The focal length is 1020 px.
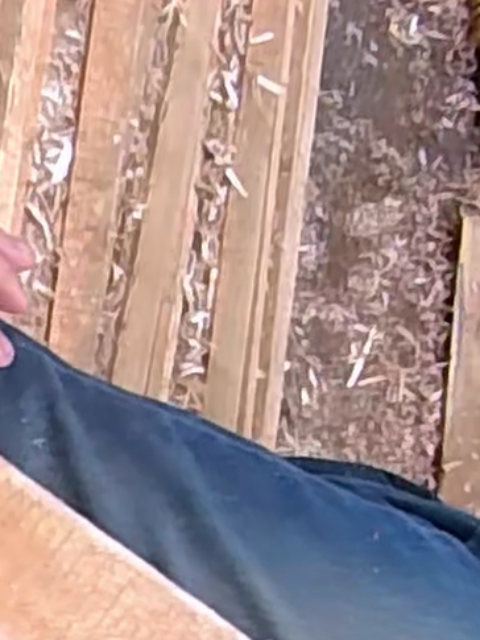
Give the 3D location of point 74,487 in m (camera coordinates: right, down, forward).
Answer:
(-0.051, 0.052, 0.310)

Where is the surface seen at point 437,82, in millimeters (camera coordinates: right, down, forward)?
(202, -245, 1066)

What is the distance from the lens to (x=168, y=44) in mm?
726

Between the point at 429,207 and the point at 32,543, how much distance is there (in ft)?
2.727

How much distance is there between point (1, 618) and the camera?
0.277 metres

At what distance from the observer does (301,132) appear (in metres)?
0.878

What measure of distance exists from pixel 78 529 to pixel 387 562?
9.5 cm

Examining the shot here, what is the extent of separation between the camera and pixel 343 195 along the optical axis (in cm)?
99.7

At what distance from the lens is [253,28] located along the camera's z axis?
799mm

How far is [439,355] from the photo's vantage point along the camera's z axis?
1035 millimetres

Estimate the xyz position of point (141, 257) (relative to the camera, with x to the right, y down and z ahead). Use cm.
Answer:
(-6.9, -4.3, 70.9)

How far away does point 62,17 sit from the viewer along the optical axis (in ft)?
2.260

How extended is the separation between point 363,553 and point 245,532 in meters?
0.037

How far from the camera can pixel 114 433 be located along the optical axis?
32.5 cm

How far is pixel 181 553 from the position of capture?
29.9 cm
